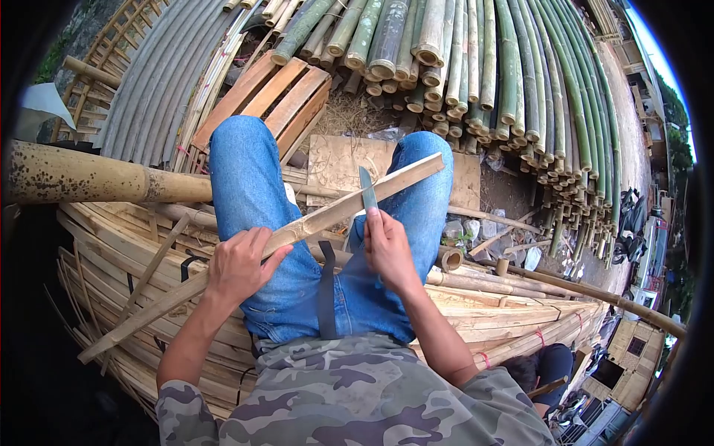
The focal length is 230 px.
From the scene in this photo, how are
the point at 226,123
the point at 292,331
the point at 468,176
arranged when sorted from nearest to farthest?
the point at 226,123 < the point at 292,331 < the point at 468,176

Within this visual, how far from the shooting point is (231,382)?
514 millimetres

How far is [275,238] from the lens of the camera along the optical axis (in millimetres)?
308

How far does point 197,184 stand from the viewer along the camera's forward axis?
57.7cm

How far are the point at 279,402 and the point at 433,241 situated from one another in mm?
340

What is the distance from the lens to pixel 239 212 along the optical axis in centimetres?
29.6

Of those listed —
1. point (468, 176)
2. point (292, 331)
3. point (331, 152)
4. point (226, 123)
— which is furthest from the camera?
point (468, 176)

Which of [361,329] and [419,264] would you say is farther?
[419,264]

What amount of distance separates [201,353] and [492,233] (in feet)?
5.546

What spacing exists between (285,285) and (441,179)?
0.313 meters

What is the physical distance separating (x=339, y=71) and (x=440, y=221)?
3.889 feet

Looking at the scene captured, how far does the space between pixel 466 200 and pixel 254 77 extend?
141.6cm

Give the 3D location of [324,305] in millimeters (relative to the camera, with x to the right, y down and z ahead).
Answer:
(-46, 133, 338)

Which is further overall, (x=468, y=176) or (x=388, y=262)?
(x=468, y=176)

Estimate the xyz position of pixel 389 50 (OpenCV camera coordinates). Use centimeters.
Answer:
(12.4, -58.4, 62.2)

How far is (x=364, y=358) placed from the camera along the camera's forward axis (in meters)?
0.287

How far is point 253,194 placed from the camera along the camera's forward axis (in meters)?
0.303

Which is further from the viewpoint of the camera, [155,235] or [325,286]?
[155,235]

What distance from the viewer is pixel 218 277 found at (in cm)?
25.8

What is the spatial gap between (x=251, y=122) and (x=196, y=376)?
414 millimetres

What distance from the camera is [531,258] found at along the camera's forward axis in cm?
154.3

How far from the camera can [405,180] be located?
351mm

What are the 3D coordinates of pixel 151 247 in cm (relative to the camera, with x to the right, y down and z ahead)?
(-54.9, 7.6, 43.5)
